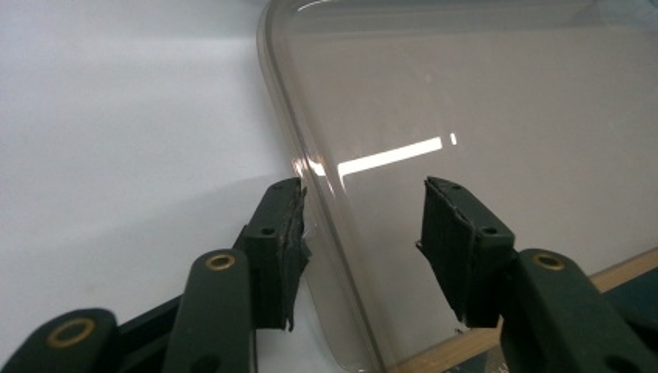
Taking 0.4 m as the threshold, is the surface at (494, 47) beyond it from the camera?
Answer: no
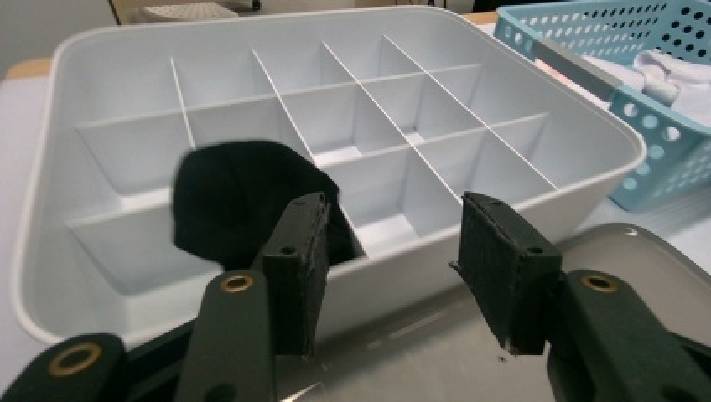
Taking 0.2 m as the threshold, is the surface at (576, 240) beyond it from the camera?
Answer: yes
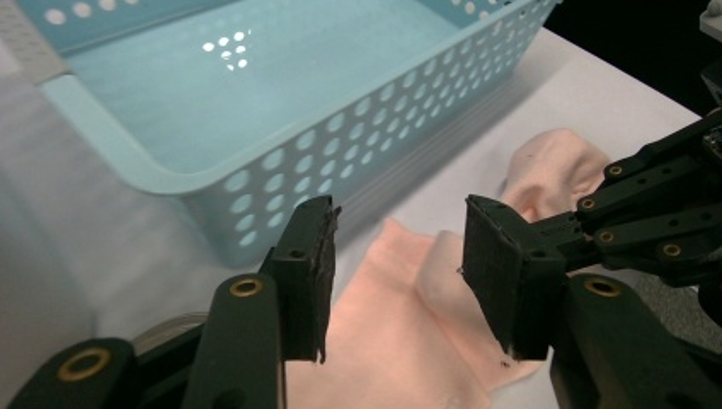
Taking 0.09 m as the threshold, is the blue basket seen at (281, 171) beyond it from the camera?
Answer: yes
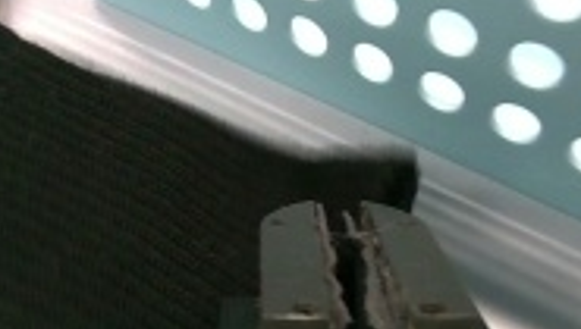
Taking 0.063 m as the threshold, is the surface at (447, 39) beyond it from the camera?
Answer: yes
